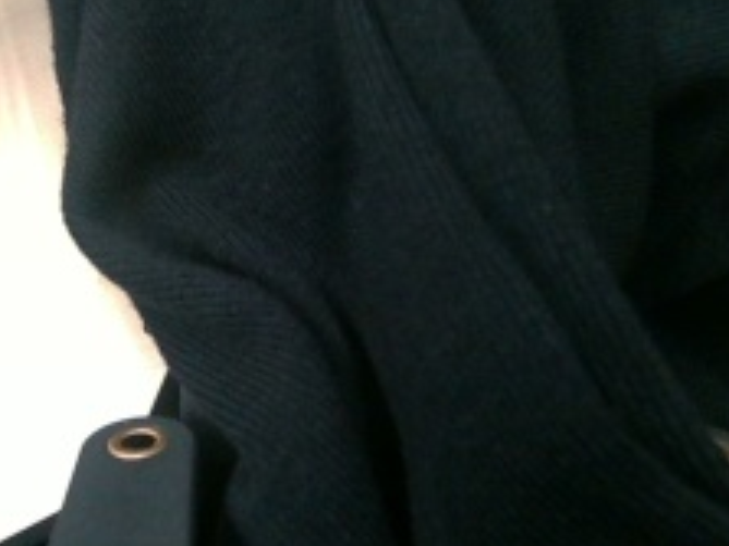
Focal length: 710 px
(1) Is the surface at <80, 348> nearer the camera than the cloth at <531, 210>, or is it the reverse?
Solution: cloth at <531, 210>
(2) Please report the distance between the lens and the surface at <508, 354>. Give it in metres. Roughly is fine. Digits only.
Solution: 0.06
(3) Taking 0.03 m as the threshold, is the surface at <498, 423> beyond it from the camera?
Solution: Yep
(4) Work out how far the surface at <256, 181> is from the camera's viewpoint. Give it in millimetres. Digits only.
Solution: 78
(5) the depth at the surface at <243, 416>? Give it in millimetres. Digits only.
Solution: 75
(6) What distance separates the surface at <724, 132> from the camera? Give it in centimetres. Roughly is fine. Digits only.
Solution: 10
